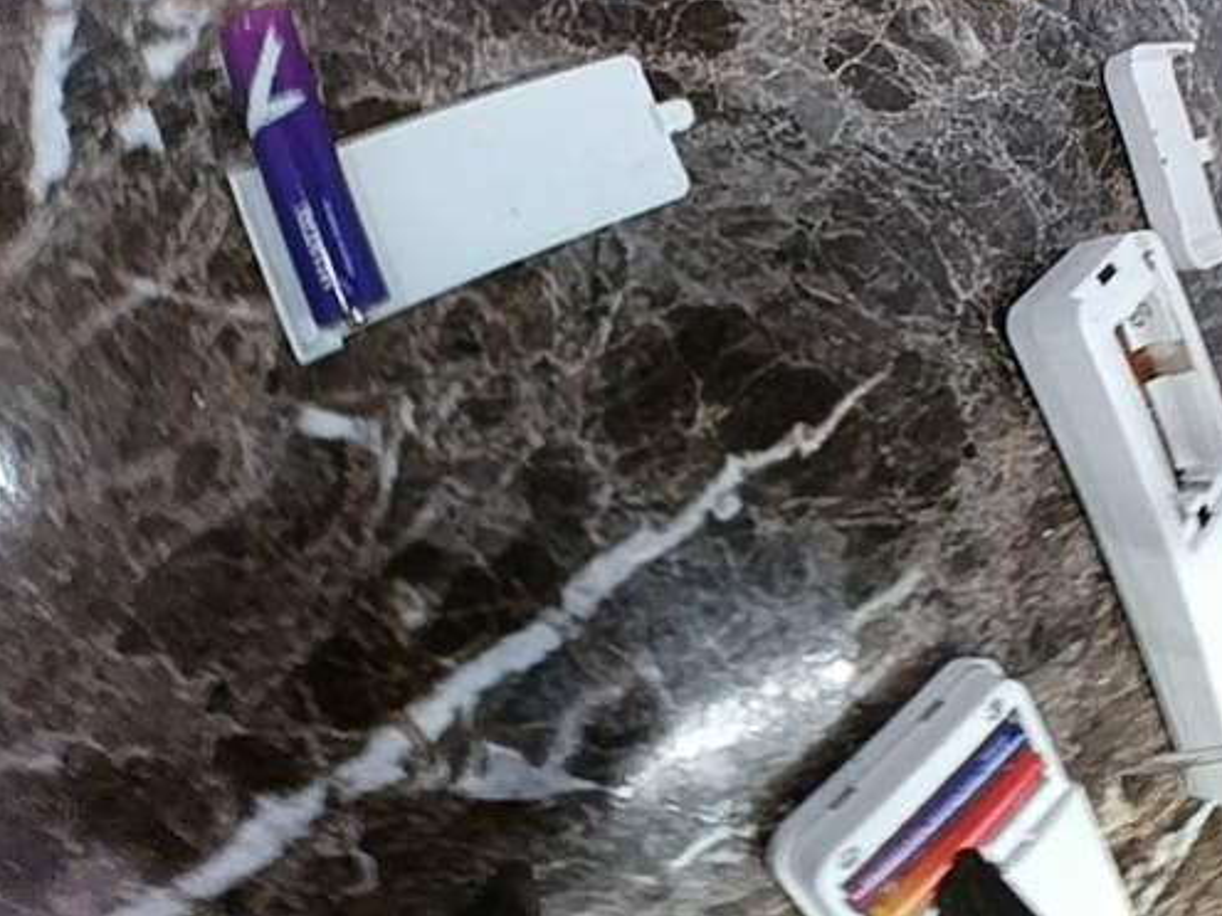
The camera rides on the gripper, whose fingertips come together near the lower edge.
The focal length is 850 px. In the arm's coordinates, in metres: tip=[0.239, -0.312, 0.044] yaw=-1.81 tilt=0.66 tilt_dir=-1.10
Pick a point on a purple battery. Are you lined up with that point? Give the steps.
Purple battery: at (262, 50)
Spot straight below the gripper: (633, 804)
Gap right in the picture ≈ -0.052 m
Gap up in the picture ≈ 0.105 m
Picture right, in the arm's axes = (cos(yaw), sin(yaw)) = (cos(-1.81), sin(-1.81)) = (-0.237, -0.972)
Picture up, in the arm's axes = (-sin(yaw), cos(yaw)) = (0.972, -0.237)
Move = gap right * picture right + gap up * picture up = -0.052 * (-0.237, -0.972) + 0.105 * (0.972, -0.237) = (0.114, 0.026) m
New position = tip + move = (0.239, -0.312) + (0.114, 0.026) = (0.353, -0.286) m
Distance to move = sqrt(0.114^2 + 0.026^2) = 0.117 m
Lined up (within 0.02 m)? 0.117 >= 0.02, so no
